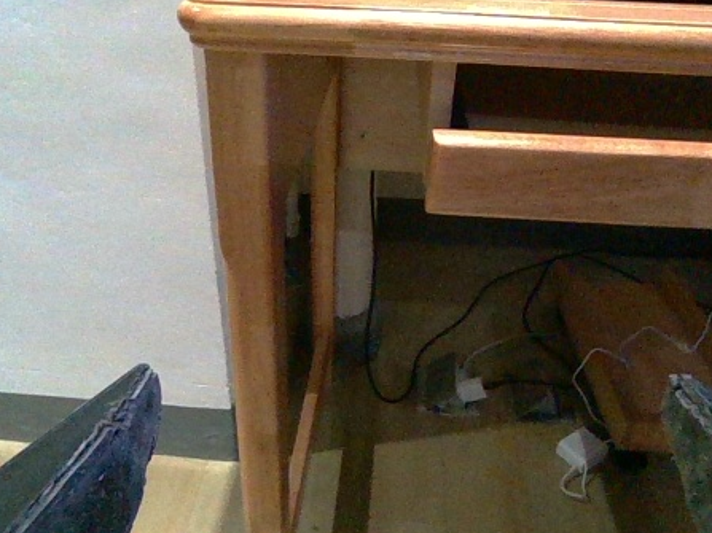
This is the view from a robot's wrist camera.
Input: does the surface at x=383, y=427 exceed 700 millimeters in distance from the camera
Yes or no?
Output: yes
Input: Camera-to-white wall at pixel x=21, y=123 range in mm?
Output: Close to 694 millimeters.
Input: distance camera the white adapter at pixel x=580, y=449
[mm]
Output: The white adapter at pixel x=580, y=449 sits about 974 millimeters away.
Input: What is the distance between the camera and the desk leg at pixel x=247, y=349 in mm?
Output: About 475 millimeters.
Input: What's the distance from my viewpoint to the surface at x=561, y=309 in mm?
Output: Estimated at 1239 millimeters.
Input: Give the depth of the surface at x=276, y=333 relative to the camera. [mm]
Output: Somewhere near 472 millimeters.
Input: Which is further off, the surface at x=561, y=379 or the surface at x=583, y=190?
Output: The surface at x=561, y=379 is the farther one.
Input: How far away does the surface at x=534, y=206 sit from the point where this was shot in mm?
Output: Depth: 340 millimeters.
